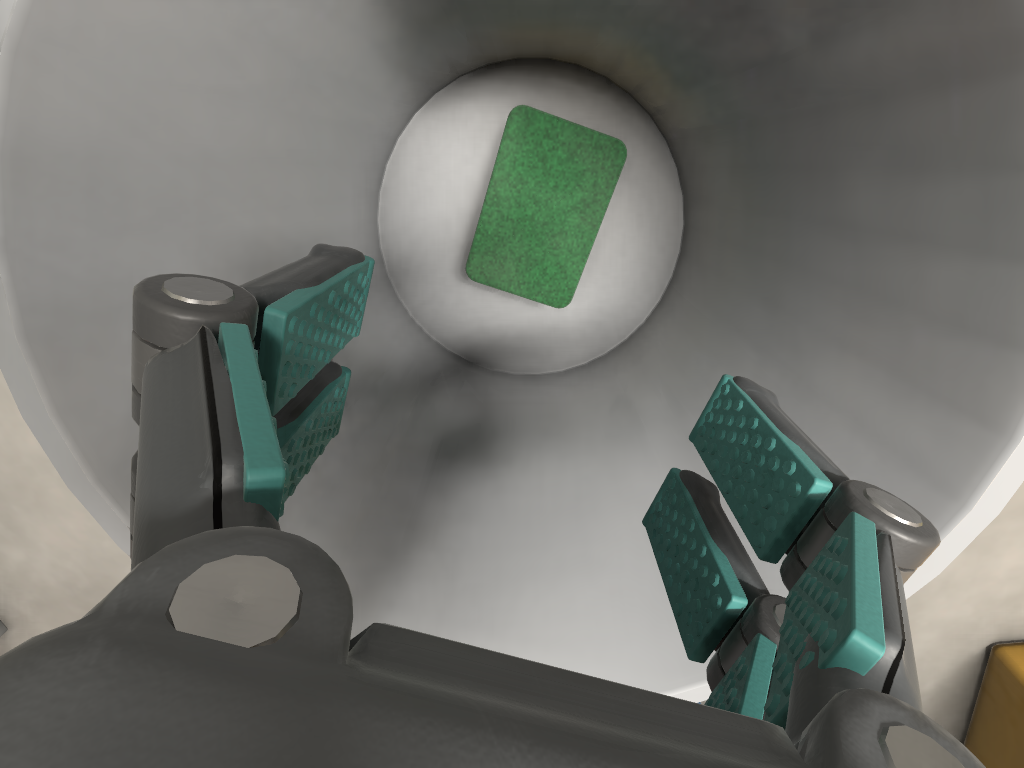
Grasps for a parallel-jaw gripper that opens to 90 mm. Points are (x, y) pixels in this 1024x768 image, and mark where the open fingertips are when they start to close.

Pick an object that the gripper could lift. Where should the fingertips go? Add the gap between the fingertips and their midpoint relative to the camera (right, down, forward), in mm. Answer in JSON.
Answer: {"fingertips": [[469, 183], [610, 232]], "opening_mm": 87, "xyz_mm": [17, -103, 303]}

